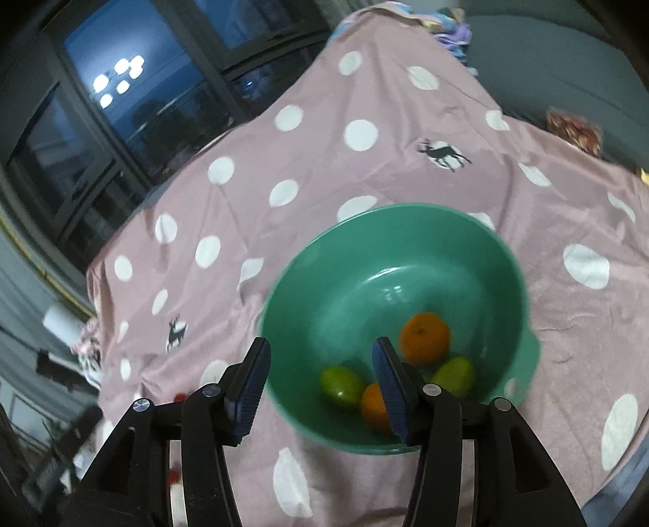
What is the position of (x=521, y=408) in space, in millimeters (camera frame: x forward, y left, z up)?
(127, -150, -98)

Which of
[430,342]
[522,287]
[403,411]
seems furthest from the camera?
[430,342]

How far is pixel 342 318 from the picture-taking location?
0.258m

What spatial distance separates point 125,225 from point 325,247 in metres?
0.599

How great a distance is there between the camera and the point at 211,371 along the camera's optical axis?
12.14 inches

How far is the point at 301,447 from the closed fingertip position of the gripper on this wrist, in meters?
0.106

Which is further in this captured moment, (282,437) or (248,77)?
(248,77)

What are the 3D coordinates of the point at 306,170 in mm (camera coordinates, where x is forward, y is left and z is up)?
(476, 35, 220)

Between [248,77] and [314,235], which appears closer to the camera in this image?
[314,235]

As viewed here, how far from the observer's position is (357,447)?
4.34 inches

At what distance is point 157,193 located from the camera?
540 mm

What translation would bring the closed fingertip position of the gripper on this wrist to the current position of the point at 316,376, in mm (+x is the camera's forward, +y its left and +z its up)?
(88, 8, -53)

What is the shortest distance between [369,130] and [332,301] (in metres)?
0.361

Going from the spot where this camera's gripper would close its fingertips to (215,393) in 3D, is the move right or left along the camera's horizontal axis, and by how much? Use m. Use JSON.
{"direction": "left", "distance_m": 0.038}

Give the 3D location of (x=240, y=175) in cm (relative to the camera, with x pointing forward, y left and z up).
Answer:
(50.3, 18.5, 22.9)

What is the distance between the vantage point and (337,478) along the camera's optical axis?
150 mm

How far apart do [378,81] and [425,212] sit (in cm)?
38.2

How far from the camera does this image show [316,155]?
47.1 cm

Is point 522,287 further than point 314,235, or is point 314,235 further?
point 314,235

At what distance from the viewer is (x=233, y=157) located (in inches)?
19.90

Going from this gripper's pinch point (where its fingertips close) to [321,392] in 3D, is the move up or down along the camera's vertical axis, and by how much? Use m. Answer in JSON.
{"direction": "down", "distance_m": 0.062}

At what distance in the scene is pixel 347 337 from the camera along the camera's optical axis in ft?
0.802

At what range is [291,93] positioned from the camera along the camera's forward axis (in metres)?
0.470

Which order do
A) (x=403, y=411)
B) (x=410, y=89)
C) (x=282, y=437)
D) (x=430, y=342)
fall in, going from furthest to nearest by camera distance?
1. (x=410, y=89)
2. (x=282, y=437)
3. (x=430, y=342)
4. (x=403, y=411)

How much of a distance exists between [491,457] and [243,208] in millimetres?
535

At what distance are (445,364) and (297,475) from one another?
141mm

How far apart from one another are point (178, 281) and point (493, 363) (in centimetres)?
58.0
